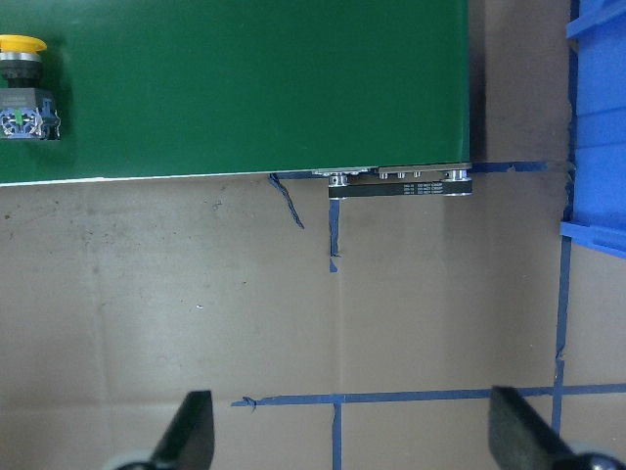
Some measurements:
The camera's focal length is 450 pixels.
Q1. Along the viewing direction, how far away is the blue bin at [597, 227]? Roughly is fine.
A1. 396 mm

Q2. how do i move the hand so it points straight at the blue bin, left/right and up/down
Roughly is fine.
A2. right 235 mm, then up 43 mm

